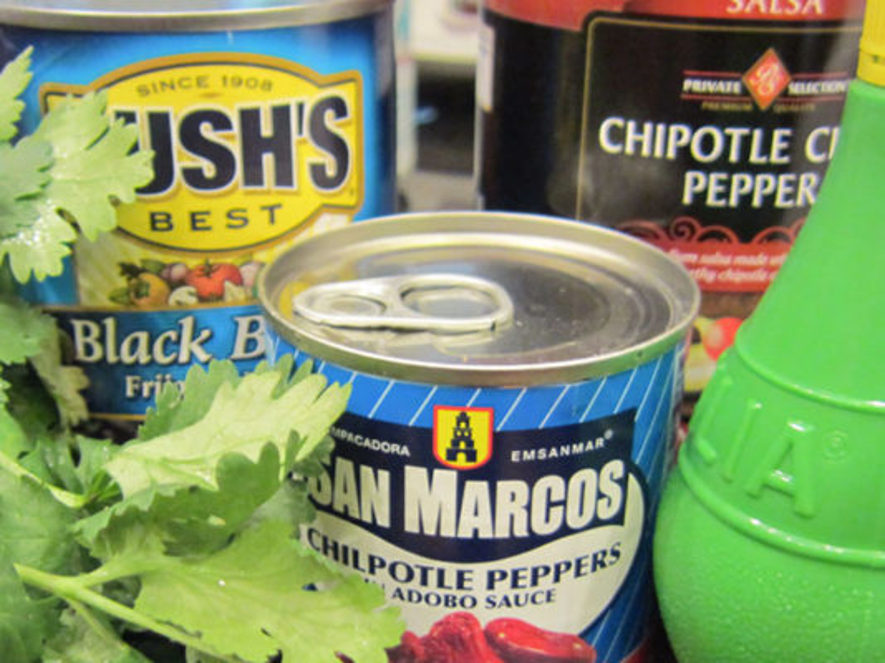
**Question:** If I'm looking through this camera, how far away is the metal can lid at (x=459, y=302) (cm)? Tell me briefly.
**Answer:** Maybe 29.1 centimeters.

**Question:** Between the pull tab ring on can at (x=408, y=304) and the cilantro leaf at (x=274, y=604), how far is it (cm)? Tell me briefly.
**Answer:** ~6.5 centimeters

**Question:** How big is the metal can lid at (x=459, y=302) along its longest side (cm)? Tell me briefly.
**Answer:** close to 7.0 centimeters

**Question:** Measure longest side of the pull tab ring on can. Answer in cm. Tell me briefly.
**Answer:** Approximately 3.5 centimeters.

